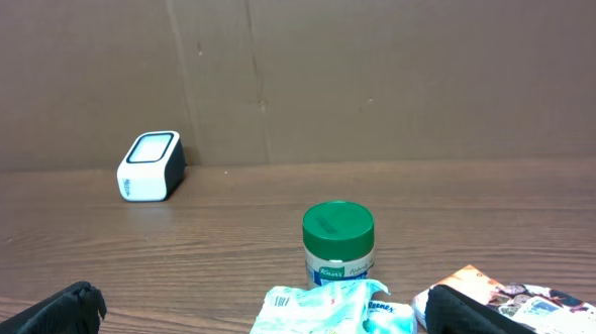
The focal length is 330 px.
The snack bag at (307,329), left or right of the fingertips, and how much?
Right by 2.9 centimetres
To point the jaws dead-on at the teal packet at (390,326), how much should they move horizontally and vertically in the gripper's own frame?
Right by 9.4 centimetres, then down by 14.0 centimetres
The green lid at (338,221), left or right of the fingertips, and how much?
Right by 6.2 centimetres
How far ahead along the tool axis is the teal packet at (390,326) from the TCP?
11.5 centimetres
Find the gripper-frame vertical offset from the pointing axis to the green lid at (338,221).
Down by 8.7 centimetres
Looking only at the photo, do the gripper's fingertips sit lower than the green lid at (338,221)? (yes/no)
Yes
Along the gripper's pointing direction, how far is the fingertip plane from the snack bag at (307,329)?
11.4 centimetres
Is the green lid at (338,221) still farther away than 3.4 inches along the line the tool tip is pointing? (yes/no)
Yes
